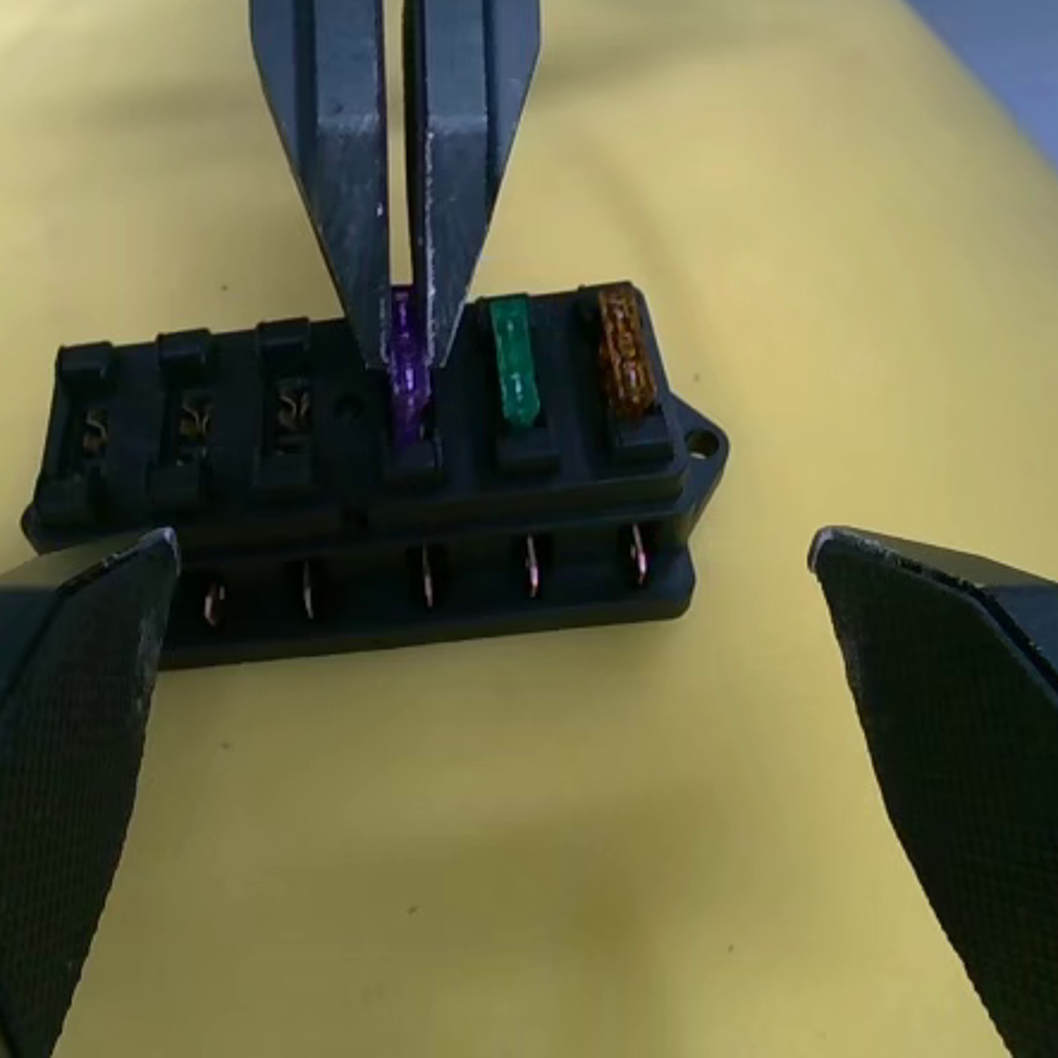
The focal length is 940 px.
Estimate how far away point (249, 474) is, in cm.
13.3
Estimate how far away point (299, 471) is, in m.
0.131
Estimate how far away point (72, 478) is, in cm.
13.1
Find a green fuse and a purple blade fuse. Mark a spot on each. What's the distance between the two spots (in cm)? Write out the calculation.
Green fuse: at (509, 311), depth ~ 14.1 cm
Purple blade fuse: at (409, 340), depth ~ 13.1 cm
Difference in the image plane ~ 1.6 cm
Depth difference = 14.1 - 13.1 = 1.0 cm
Total distance = sqrt(difference in the image plane**2 + depth difference**2) = sqrt(1.6**2 + 1.0**2) = 1.9 cm
